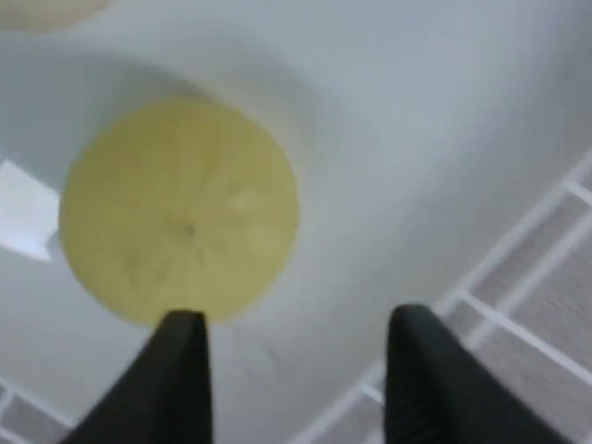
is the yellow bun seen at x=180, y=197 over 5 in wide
nope
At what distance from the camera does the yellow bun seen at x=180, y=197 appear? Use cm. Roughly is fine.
17
